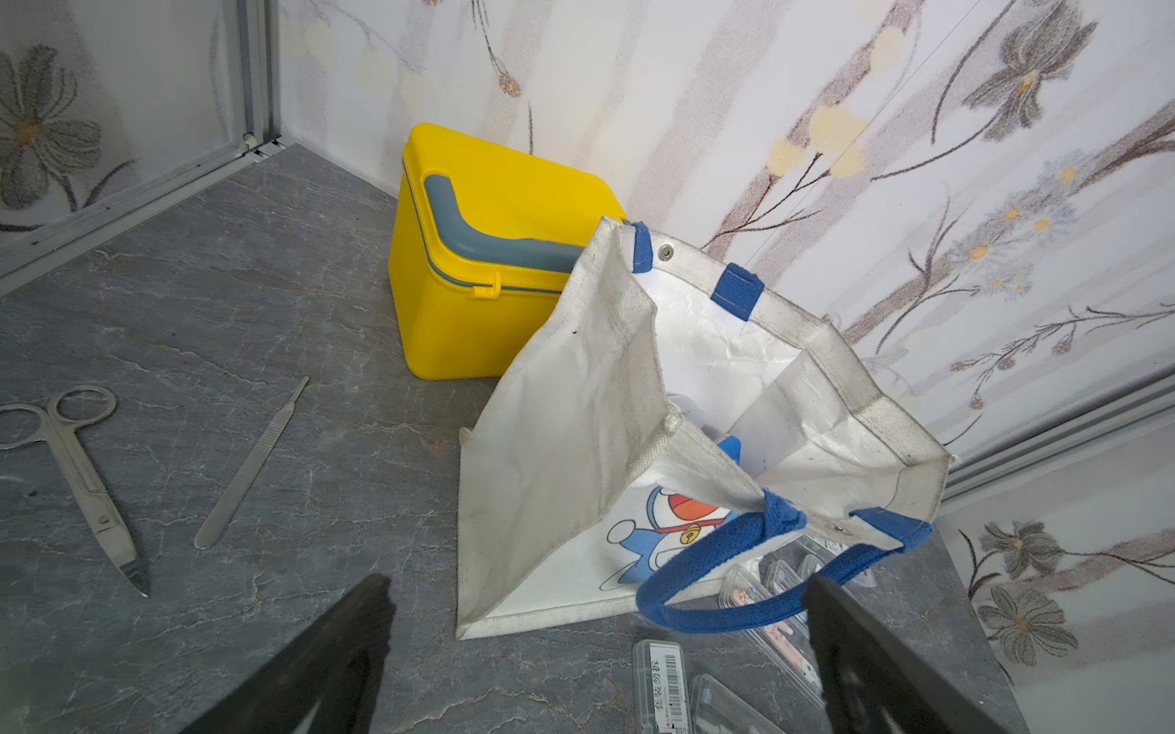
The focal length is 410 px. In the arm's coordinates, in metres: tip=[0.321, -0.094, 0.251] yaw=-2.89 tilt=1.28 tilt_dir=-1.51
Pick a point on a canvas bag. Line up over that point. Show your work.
Canvas bag: pixel (571, 413)
Where the gripper would land: (392, 704)
Gap right in the image ≈ 0.037 m
Gap up in the image ≈ 0.122 m
Image right, in the arm's axes = (cos(yaw), sin(yaw)) = (cos(-2.89), sin(-2.89)) = (-0.969, -0.249)
Image up, in the arm's axes = (-sin(yaw), cos(yaw)) = (0.249, -0.969)
Move = gap right × image right + gap up × image up = 0.037 × (-0.969, -0.249) + 0.122 × (0.249, -0.969) = (-0.005, -0.127) m
Target = tip + move = (0.321, -0.094) + (-0.005, -0.127) = (0.316, -0.221) m
Distance to move = √((-0.005)² + (-0.127)²) = 0.127 m
Lined up before the move (within 0.02 m)? 0.127 ≥ 0.02, so no
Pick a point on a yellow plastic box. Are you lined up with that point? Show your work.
Yellow plastic box: pixel (489, 223)
Where the gripper would land: (392, 704)
Gap right in the image ≈ -0.041 m, ignoring height (the point only appears right of the landing spot because of the viewpoint)
Gap up in the image ≈ 0.246 m
Image right, in the arm's axes = (cos(yaw), sin(yaw)) = (cos(-2.89), sin(-2.89)) = (-0.969, -0.249)
Image up, in the arm's axes = (-sin(yaw), cos(yaw)) = (0.249, -0.969)
Move = gap right × image right + gap up × image up = -0.041 × (-0.969, -0.249) + 0.246 × (0.249, -0.969) = (0.101, -0.228) m
Target = tip + move = (0.321, -0.094) + (0.101, -0.228) = (0.422, -0.322) m
Distance to move = √(0.101² + (-0.228)²) = 0.249 m
Lined up (within 0.02 m)? 0.249 ≥ 0.02, so no
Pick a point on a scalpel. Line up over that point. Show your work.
Scalpel: pixel (250, 465)
Where the gripper would land: (392, 704)
Gap right in the image ≈ -0.126 m
Gap up in the image ≈ 0.112 m
Image right, in the arm's axes = (cos(yaw), sin(yaw)) = (cos(-2.89), sin(-2.89)) = (-0.969, -0.249)
Image up, in the arm's axes = (-sin(yaw), cos(yaw)) = (0.249, -0.969)
Move = gap right × image right + gap up × image up = -0.126 × (-0.969, -0.249) + 0.112 × (0.249, -0.969) = (0.150, -0.077) m
Target = tip + move = (0.321, -0.094) + (0.150, -0.077) = (0.471, -0.171) m
Distance to move = √(0.150² + (-0.077)²) = 0.169 m
Lined up before the move (within 0.02 m)? 0.169 ≥ 0.02, so no
